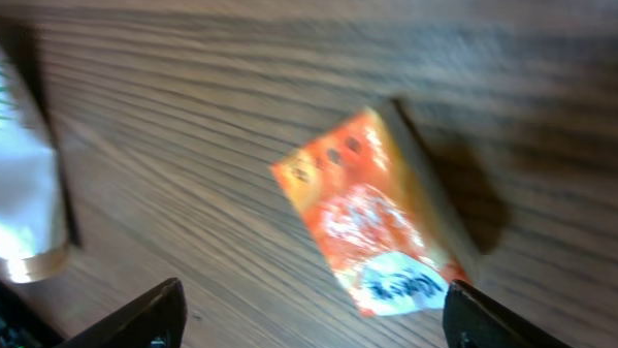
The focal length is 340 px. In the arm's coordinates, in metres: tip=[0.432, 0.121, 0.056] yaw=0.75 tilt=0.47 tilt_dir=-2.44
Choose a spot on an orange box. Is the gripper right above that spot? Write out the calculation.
Orange box: at (372, 223)
Where the gripper would land: (352, 241)
Gap right in the image ≈ 0.007 m
Gap up in the image ≈ 0.009 m
Image right, in the arm's axes = (cos(yaw), sin(yaw)) = (cos(0.75), sin(0.75)) = (0.732, 0.682)
Image up, in the arm's axes = (-sin(yaw), cos(yaw)) = (-0.682, 0.732)
Move = gap right × image right + gap up × image up = 0.007 × (0.732, 0.682) + 0.009 × (-0.682, 0.732) = (-0.001, 0.011) m
Goal = tip + move = (0.432, 0.121) + (-0.001, 0.011) = (0.431, 0.132) m
Length of the move = √((-0.001)² + 0.011²) = 0.011 m
Lined up (within 0.02 m)? 0.011 < 0.02, so yes
